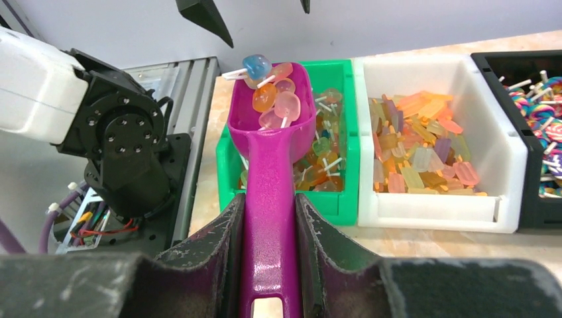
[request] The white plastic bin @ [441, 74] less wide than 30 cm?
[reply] yes
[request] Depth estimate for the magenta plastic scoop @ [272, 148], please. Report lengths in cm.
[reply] ~15.2 cm
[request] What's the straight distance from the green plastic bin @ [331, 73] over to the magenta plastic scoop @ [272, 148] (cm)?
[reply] ~20.6 cm
